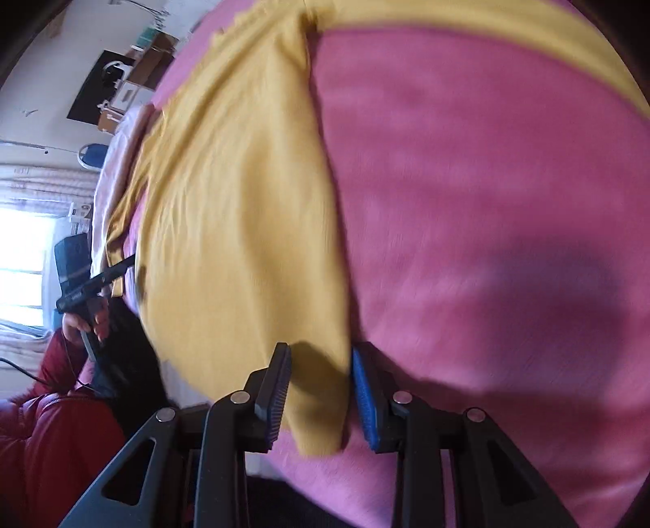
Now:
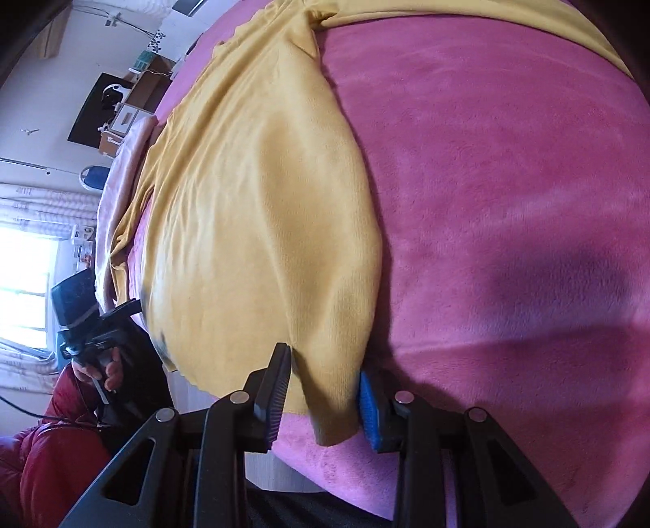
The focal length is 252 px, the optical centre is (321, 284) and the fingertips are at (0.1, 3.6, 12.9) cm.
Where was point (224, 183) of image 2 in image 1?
[211, 196]
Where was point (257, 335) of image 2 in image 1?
[235, 351]
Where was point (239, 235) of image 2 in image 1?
[223, 257]
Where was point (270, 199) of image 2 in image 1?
[250, 227]
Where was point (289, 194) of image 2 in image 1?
[266, 225]
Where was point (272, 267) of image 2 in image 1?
[250, 294]
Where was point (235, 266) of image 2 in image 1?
[219, 285]
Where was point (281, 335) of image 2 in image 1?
[255, 356]
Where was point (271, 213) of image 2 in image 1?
[250, 242]
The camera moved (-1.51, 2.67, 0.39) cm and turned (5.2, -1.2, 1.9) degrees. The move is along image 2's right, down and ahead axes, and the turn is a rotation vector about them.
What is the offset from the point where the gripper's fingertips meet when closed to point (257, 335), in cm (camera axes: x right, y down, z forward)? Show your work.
Match in image 1: (235, 351)
Lens distortion: too large to triangulate
Depth ≈ 14.7 cm
Right of the camera = (x − centre x) × depth ÷ focal length = (257 − 321) × 14.7 ÷ 252 = -3.7 cm
Down from the camera = (y − centre y) × depth ÷ focal length = (335 − 284) × 14.7 ÷ 252 = 3.0 cm
Offset = (right, down, depth) − fingertips = (-3.7, 3.0, 14.7) − (0.1, 3.6, 12.9) = (-3.8, -0.6, 1.8) cm
Between the fingers? no
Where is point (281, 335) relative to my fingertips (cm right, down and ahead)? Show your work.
Match in image 1: (255, 356)
Lens distortion: small
With the camera's turn undone = (255, 356) rotated by (-5.2, 1.2, -1.9) degrees = (262, 383)
Shift in y = 383 − 335 = 48 px
Pixels from centre = 383 − 284 = 99 px
Depth = (focal length × move down − pixels from centre × move ahead) ÷ shift = (252 × 2.67 − 99 × 0.39) ÷ 48 = (672.84 − 38.61) ÷ 48 = 634.23 ÷ 48 = 13.2 cm
Right of the camera = (x − centre x) × depth ÷ focal length = (281 − 321) × 13.2 ÷ 252 = -2.1 cm
Down from the camera = (y − centre y) × depth ÷ focal length = (335 − 284) × 13.2 ÷ 252 = 2.7 cm
Offset = (right, down, depth) − fingertips = (-2.1, 2.7, 13.2) − (0.1, 3.6, 12.9) = (-2.2, -0.9, 0.3) cm
Between the fingers? maybe
